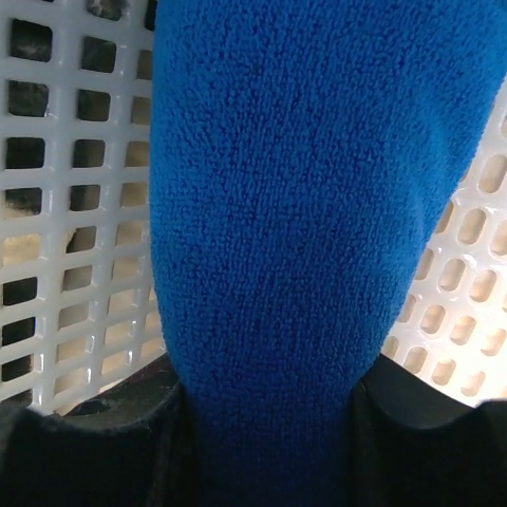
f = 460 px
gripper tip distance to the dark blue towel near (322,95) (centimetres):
9.0
